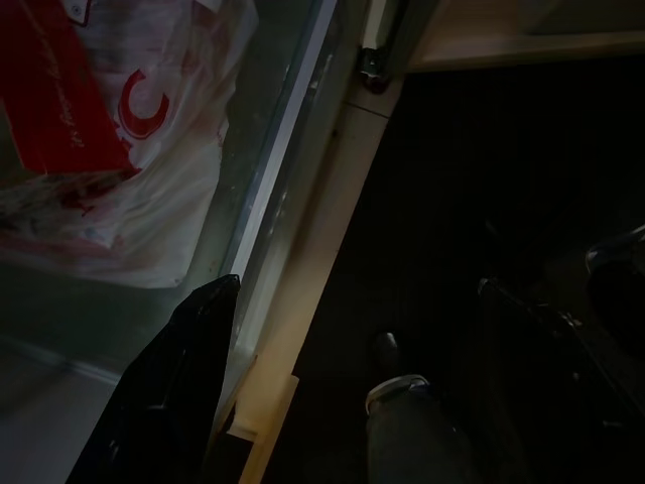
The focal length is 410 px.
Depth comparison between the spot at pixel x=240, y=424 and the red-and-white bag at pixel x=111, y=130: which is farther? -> spot at pixel x=240, y=424
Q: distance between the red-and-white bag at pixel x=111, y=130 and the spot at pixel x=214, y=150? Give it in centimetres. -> 8.4
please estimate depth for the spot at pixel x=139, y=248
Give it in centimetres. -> 26.8
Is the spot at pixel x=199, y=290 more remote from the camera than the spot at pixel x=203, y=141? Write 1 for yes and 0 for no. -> 0
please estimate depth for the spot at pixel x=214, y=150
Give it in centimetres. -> 29.5
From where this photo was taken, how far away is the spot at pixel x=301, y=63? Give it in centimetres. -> 32.8
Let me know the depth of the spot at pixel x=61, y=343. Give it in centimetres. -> 32.0
